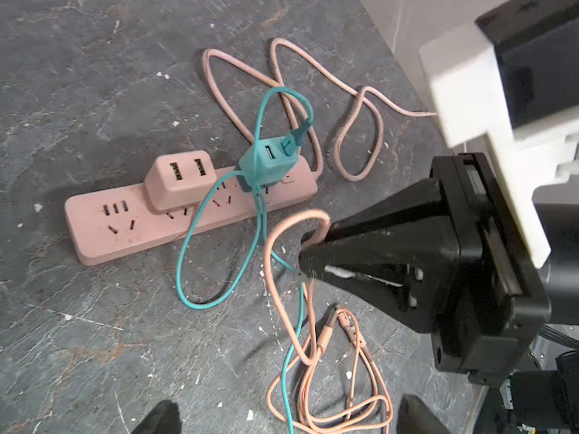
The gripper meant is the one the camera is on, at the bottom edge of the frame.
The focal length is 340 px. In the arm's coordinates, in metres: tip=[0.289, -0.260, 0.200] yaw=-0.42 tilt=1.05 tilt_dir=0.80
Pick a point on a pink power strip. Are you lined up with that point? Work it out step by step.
Pink power strip: pixel (114, 221)
Going straight down, the gripper lands at: (153, 419)
Error right in the image ≈ -0.055 m
Error up in the image ≈ 0.118 m
Image right, in the arm's axes = (cos(yaw), sin(yaw)) = (cos(-0.42), sin(-0.42)) = (0.913, -0.408)
Image up, in the arm's axes = (-sin(yaw), cos(yaw)) = (0.408, 0.913)
Move = error right * image right + error up * image up = -0.055 * (0.913, -0.408) + 0.118 * (0.408, 0.913) = (-0.002, 0.130) m
New position = tip + move = (0.289, -0.260) + (-0.002, 0.130) = (0.287, -0.130) m
Distance to move = sqrt((-0.002)^2 + 0.130^2) = 0.130 m
Lined up (within 0.02 m)? 0.130 >= 0.02, so no
